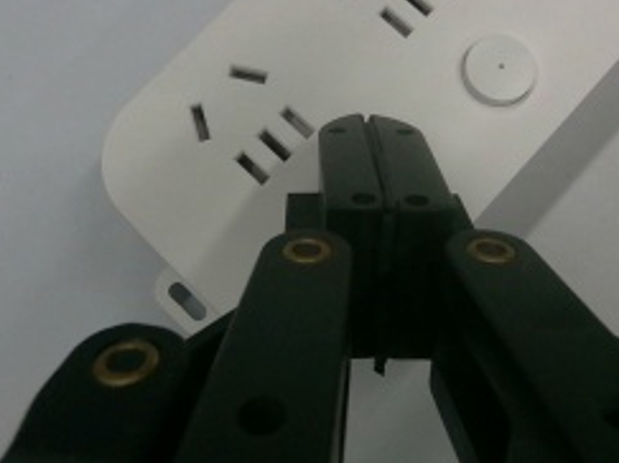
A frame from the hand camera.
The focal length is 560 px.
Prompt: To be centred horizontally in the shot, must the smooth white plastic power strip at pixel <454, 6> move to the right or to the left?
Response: left

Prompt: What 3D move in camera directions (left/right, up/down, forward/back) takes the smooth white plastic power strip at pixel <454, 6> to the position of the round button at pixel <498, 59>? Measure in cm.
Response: right by 0.8 cm, then down by 1.2 cm, then back by 0.3 cm

